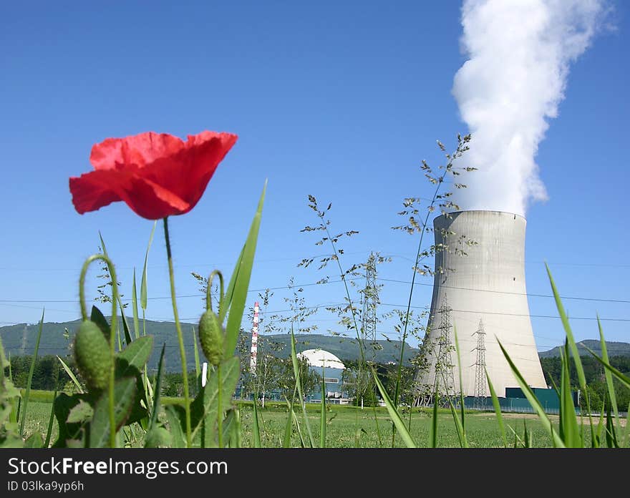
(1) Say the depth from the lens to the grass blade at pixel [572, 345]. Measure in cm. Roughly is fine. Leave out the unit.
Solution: 73
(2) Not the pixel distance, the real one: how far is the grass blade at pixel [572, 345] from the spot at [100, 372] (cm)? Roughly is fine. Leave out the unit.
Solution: 38
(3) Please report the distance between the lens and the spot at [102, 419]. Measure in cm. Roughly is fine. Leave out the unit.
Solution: 68
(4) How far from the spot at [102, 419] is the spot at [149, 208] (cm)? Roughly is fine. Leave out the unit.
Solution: 17
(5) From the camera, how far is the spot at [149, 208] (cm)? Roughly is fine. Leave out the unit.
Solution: 67
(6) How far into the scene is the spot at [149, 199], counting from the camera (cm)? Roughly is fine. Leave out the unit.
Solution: 67
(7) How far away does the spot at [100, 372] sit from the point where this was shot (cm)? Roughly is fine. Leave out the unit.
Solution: 66
